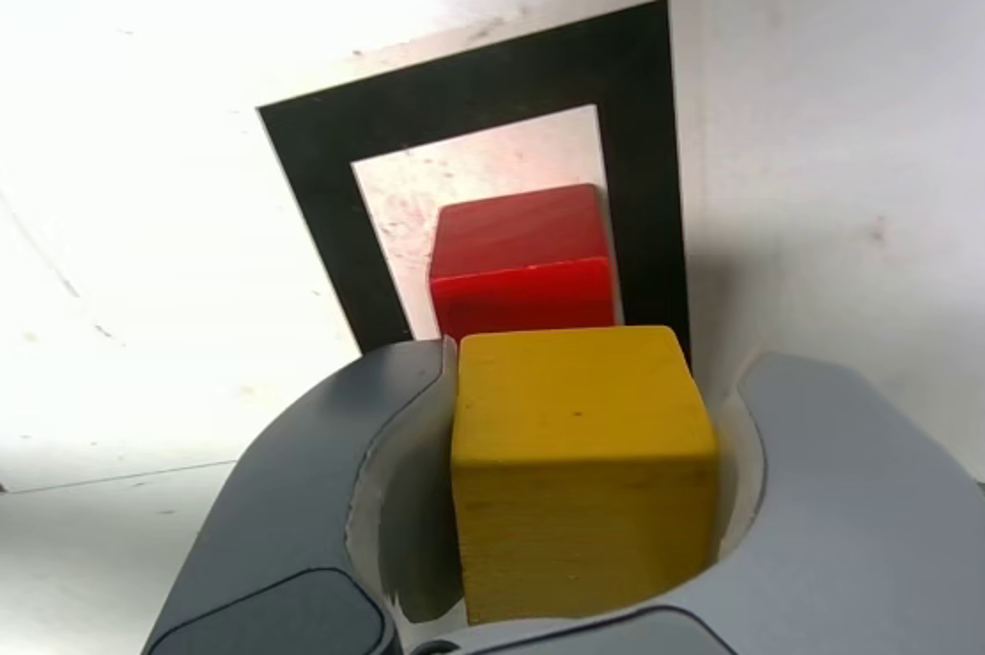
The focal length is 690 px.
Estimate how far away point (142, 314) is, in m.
0.209
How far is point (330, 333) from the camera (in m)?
0.210
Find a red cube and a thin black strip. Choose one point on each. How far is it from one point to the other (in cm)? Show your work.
Red cube: at (519, 261), depth ~ 15.0 cm
Thin black strip: at (610, 61), depth ~ 15.6 cm
Difference in the image plane ~ 5.1 cm
Depth difference = 15.6 - 15.0 = 0.6 cm
Distance = sqrt(difference in the image plane**2 + depth difference**2) = sqrt(5.1**2 + 0.6**2) = 5.1 cm
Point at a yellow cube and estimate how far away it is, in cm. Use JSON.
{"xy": [585, 446], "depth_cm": 10.2}
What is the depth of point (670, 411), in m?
0.106
